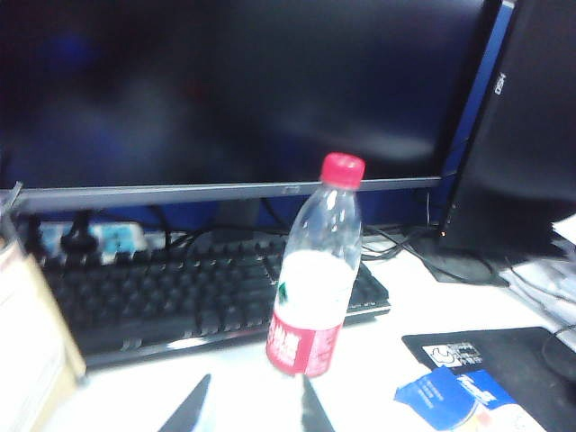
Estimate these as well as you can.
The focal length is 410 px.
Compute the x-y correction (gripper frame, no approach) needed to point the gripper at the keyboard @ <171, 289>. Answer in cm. left: 12.1 cm, down: 19.0 cm
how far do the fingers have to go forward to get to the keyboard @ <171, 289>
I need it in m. 0.267 m
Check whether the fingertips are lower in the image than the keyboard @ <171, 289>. yes
